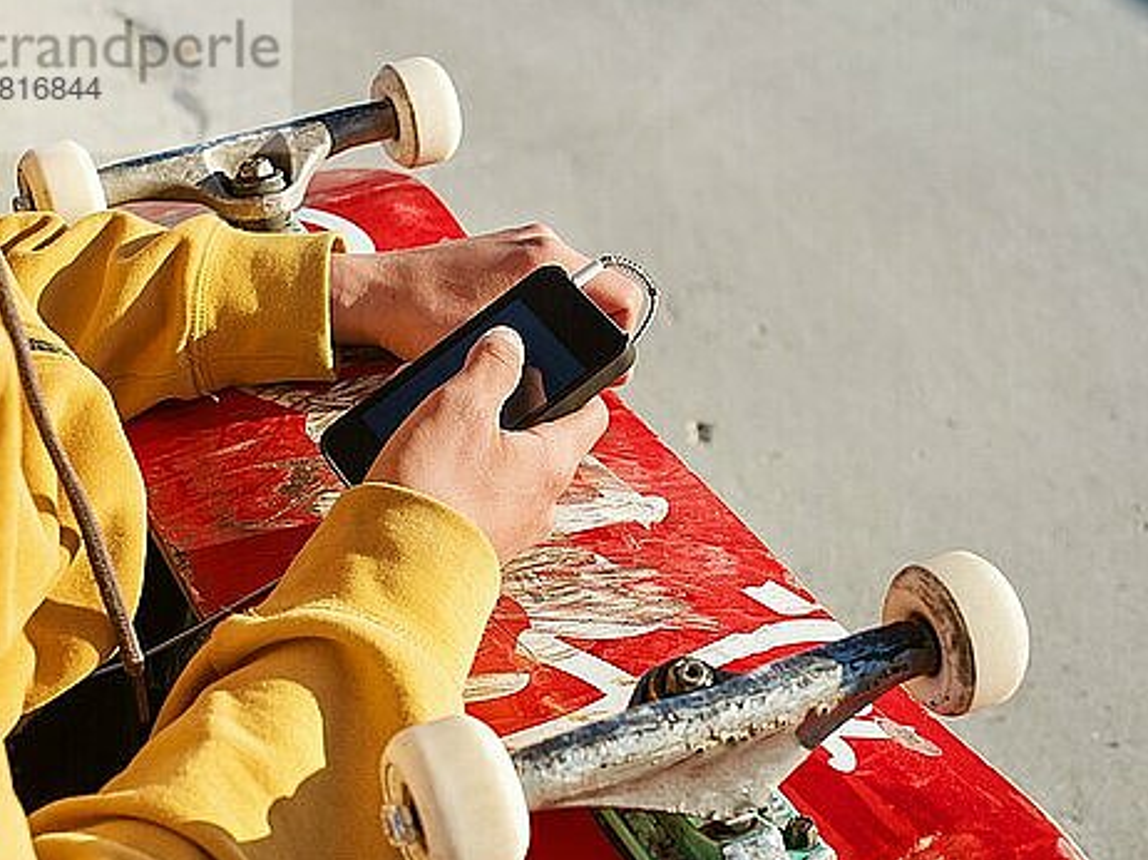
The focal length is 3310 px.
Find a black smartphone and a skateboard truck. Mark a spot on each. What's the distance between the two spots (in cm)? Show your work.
Black smartphone: at (542, 384), depth ~ 115.9 cm
Skateboard truck: at (704, 751), depth ~ 99.3 cm
Offset across the image ~ 12.7 cm
Depth offset = 115.9 - 99.3 = 16.6 cm
Straight-line distance = sqrt(offset across the image**2 + depth offset**2) = sqrt(12.7**2 + 16.6**2) = 20.9 cm
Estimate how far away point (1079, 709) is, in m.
1.59
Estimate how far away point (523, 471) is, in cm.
111.7
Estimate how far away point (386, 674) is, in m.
0.99
